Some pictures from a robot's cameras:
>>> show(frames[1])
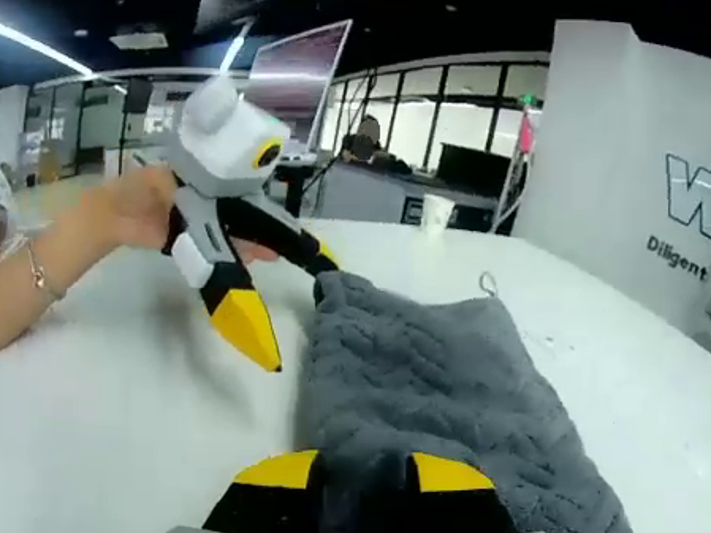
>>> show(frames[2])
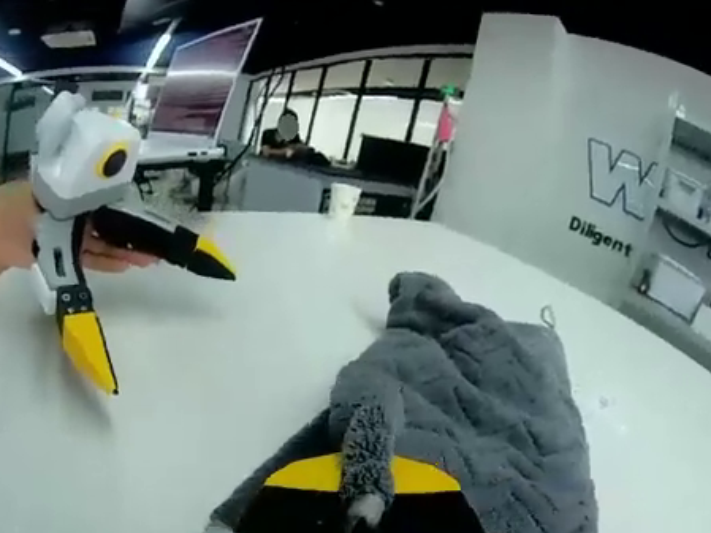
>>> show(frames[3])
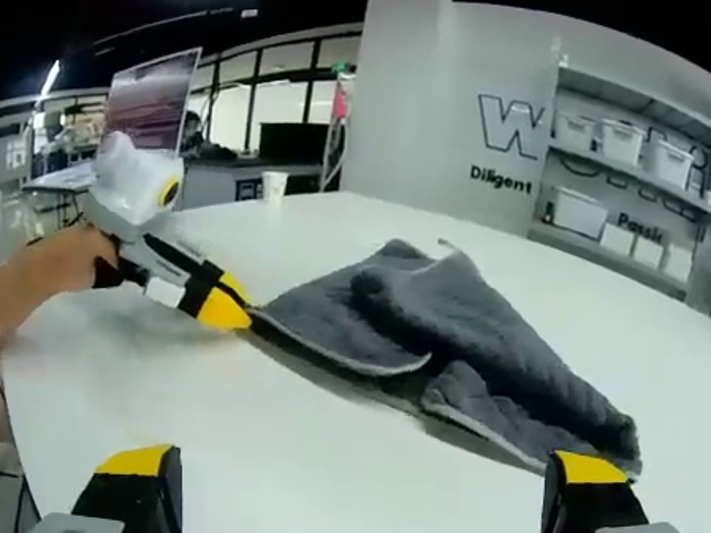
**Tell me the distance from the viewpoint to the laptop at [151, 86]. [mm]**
Around 571 mm.

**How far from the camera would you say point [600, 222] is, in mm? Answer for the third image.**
Around 1825 mm.

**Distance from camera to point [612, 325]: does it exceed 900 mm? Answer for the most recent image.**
No.

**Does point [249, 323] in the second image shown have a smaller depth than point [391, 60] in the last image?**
Yes.

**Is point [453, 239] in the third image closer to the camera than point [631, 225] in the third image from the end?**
Yes.

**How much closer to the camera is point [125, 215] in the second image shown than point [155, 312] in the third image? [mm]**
77 mm.

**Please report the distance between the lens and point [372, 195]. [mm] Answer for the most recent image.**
Around 2987 mm.

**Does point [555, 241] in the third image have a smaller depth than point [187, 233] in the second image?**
No.

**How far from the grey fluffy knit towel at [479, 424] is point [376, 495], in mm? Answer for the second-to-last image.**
Around 138 mm.

